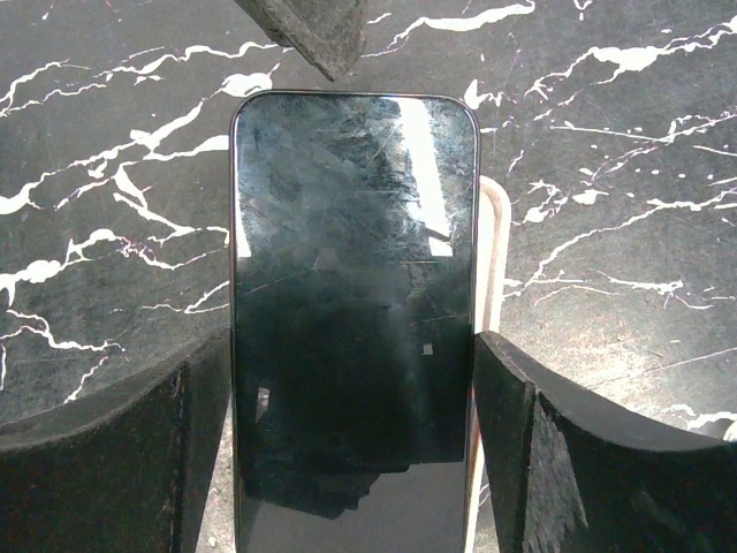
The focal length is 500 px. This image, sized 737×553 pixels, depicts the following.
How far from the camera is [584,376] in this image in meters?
0.178

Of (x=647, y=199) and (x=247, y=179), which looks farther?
(x=647, y=199)

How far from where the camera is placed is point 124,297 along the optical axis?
191 mm

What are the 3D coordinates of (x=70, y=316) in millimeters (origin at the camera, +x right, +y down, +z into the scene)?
(-113, 15, 190)

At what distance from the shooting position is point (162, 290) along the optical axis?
0.191 metres

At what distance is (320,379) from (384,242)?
0.042m

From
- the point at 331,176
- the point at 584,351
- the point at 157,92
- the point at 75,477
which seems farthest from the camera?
the point at 157,92

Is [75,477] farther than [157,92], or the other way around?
[157,92]

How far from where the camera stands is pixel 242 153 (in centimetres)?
13.7

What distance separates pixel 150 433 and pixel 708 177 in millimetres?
215

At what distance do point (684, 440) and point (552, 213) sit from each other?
0.140 m

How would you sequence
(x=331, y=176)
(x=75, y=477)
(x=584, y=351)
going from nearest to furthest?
(x=75, y=477) < (x=331, y=176) < (x=584, y=351)

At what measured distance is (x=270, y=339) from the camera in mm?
140

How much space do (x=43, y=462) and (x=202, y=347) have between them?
0.064m

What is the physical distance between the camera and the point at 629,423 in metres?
0.077

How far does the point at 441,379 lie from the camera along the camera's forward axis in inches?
5.55

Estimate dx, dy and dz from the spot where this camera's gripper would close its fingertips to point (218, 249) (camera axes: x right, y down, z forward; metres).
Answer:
(-0.054, -0.030, 0.045)

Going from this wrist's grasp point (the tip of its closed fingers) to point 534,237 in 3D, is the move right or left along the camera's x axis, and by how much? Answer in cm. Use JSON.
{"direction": "right", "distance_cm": 6.9}

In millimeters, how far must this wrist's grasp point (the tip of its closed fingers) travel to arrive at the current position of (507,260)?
74

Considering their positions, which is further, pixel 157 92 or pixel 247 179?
pixel 157 92

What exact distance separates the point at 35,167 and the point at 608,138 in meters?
0.235

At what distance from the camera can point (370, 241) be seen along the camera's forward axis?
5.39 inches

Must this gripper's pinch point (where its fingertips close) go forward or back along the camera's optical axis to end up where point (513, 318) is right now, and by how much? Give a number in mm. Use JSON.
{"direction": "forward", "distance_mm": 35}

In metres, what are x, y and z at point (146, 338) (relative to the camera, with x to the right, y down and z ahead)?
(-0.082, 0.023, 0.187)

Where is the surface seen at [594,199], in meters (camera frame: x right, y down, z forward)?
(0.089, -0.030, 0.194)

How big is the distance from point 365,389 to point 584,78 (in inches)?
6.36

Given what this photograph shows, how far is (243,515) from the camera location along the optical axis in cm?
14.7
